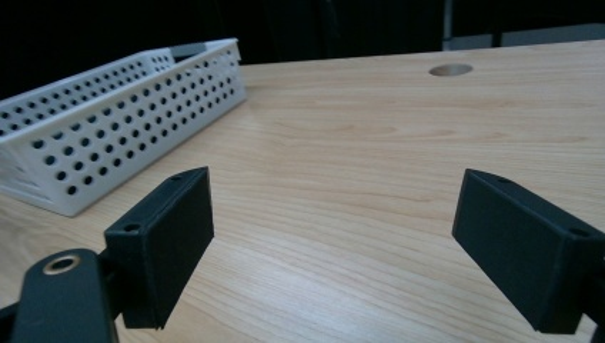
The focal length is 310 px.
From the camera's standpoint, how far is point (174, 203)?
7.4 centimetres

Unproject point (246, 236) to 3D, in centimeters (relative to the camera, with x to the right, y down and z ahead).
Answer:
(-3.7, 4.3, 20.6)

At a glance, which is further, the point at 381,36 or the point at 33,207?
the point at 381,36

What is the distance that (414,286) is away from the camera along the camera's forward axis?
5.94 inches

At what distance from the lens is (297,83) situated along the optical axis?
0.470m

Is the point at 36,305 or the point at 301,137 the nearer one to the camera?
the point at 36,305

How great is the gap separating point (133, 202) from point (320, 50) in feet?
4.966

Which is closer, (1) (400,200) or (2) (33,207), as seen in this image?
(1) (400,200)

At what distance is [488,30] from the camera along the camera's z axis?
5.402ft

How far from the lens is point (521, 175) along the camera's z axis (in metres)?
0.201

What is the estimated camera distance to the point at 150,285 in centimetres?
6.5

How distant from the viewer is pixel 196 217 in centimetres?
8.6

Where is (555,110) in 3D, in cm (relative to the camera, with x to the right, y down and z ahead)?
(21.1, -5.0, 25.6)

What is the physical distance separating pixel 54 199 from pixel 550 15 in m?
0.982

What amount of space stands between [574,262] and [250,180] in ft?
0.739

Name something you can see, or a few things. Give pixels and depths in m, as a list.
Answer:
- basket (107, 113): 0.287 m

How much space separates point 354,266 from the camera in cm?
16.8

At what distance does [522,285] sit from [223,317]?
13.5 centimetres
